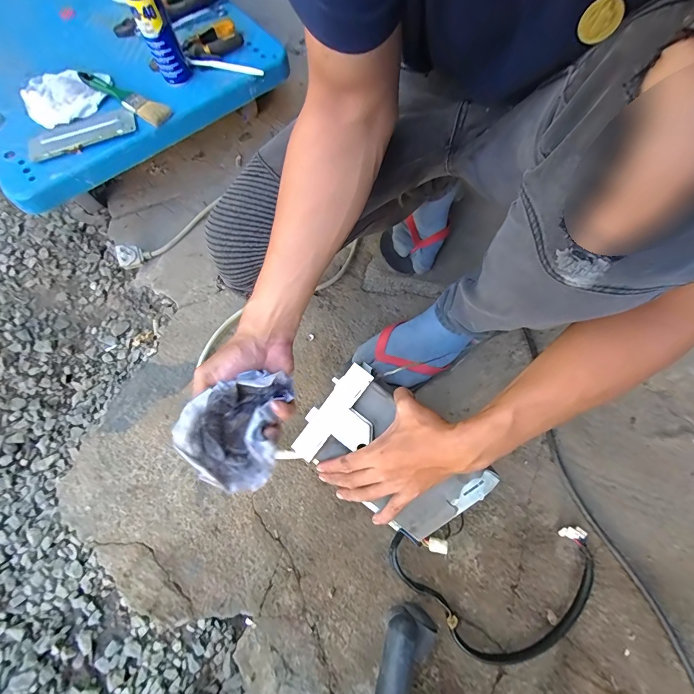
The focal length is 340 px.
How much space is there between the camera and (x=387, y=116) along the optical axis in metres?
0.33

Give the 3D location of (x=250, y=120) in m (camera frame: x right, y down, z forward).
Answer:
(-0.235, -0.553, 0.839)

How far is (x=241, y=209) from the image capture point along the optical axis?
415 mm

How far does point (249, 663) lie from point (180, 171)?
3.089ft

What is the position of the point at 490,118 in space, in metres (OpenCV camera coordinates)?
(0.162, -0.259, 0.389)

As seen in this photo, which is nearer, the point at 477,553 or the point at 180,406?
the point at 477,553

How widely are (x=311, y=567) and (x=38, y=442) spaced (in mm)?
501

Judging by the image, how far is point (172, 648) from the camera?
1.555 feet

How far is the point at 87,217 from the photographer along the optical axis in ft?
2.50

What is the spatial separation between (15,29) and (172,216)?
20.14 inches

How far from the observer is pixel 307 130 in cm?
33.0

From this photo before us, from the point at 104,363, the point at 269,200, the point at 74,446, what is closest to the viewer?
the point at 269,200

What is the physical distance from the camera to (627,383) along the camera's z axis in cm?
32.9

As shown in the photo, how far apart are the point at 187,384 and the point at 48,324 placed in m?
0.33

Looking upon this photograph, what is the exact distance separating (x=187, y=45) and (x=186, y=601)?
3.115 feet

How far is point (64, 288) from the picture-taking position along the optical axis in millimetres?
703

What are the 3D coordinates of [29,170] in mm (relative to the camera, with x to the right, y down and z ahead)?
(-537, -299, 581)

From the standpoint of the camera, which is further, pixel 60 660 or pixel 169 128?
pixel 169 128

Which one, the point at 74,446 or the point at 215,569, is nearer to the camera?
the point at 215,569

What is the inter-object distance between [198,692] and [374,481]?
0.37m

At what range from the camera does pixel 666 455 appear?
0.59 metres

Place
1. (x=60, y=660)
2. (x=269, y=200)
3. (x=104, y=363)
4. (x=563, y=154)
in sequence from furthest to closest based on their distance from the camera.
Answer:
1. (x=104, y=363)
2. (x=60, y=660)
3. (x=269, y=200)
4. (x=563, y=154)

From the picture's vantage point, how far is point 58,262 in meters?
0.72
